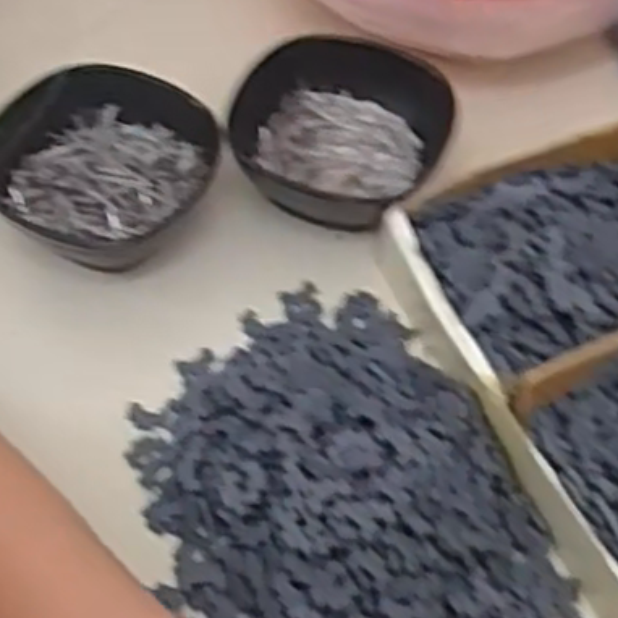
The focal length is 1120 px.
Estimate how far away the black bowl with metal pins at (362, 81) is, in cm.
56.4
